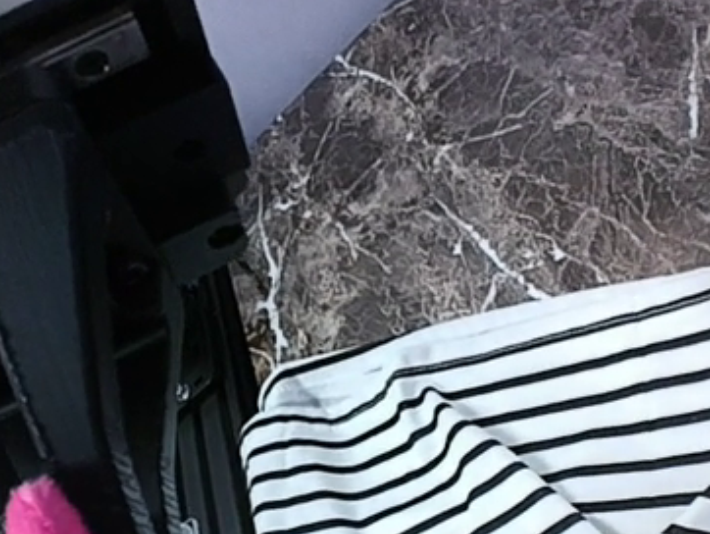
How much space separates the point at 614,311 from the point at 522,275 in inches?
2.57

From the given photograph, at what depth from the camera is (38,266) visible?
3.24 inches

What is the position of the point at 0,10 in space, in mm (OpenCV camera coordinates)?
(-58, -45, 97)

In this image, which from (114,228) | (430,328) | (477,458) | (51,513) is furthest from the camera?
(430,328)

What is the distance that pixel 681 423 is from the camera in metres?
0.27

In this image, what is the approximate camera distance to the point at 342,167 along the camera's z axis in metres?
0.54

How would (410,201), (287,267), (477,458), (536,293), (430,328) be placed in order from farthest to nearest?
(287,267) > (410,201) > (430,328) > (536,293) > (477,458)

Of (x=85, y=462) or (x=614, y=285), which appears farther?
(x=614, y=285)

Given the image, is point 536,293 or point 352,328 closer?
point 536,293

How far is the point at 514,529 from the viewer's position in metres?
0.29

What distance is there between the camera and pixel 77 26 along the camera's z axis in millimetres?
101

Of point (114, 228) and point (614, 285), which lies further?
point (614, 285)

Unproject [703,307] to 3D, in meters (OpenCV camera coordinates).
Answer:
(0.164, 0.015, 0.288)

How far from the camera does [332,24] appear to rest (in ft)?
2.14

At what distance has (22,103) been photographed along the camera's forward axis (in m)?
0.09

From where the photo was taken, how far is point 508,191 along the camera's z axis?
16.07 inches

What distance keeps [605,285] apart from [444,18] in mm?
311

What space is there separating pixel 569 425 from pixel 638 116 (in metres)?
0.18

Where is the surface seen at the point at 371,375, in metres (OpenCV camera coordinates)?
(0.010, 0.065, 0.401)

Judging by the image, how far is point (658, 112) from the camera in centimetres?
35.9

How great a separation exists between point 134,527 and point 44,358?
2.5cm

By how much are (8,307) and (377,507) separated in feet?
0.98

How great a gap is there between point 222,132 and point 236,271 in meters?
0.45
